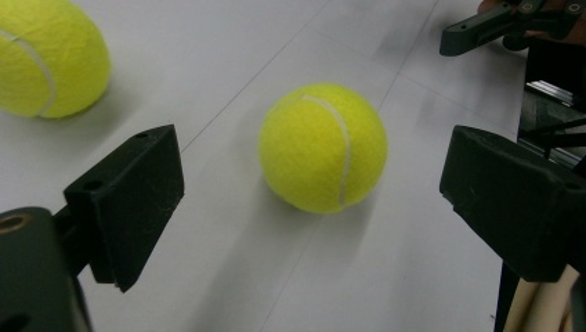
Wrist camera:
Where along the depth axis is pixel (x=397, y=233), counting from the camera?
around 17.6 cm
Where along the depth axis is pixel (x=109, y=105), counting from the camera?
around 18.6 cm
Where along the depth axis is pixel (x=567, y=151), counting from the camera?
around 126.1 cm
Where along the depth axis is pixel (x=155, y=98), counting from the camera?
around 19.5 cm
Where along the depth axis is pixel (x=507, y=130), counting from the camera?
around 24.2 cm
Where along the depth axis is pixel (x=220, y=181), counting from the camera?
around 17.3 cm
